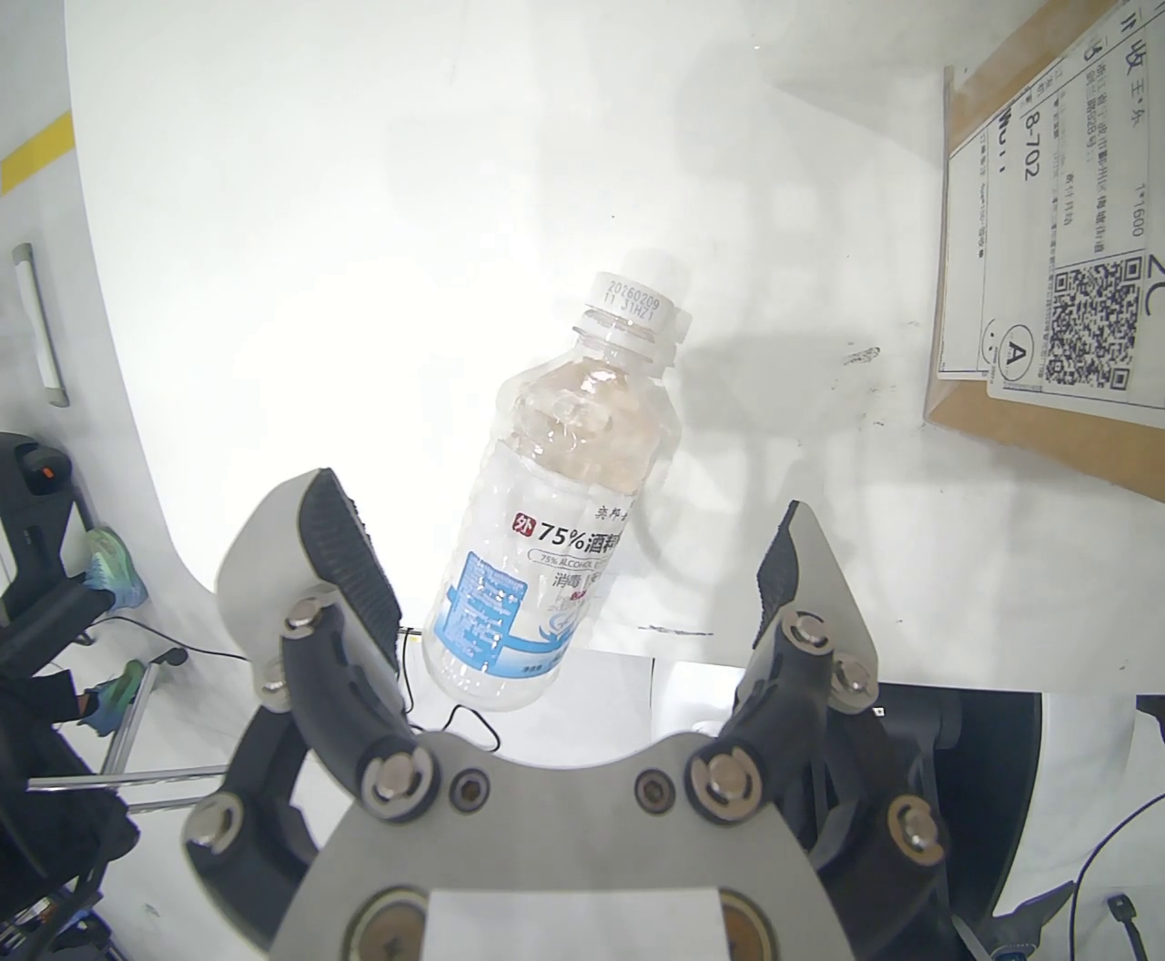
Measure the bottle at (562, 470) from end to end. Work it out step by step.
Actual span ~ 16.9 cm
Edge pixels: (462, 703), (642, 286)
Apparent span = sqrt((642 - 462)**2 + (703 - 286)**2) = 454 px
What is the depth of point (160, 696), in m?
1.47
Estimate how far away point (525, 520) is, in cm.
14.8
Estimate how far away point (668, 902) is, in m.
0.05
